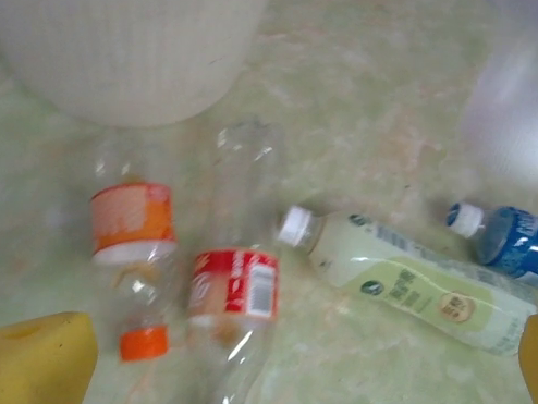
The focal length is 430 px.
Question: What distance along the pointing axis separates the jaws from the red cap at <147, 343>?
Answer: 11.3 centimeters

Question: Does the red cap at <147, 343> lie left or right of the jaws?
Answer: Left

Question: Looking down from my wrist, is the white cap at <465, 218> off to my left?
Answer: No

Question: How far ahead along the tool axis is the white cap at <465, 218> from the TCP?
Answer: 25.8 centimeters

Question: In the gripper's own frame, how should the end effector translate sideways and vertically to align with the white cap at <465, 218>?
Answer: Right 14.5 centimeters; down 15.4 centimeters

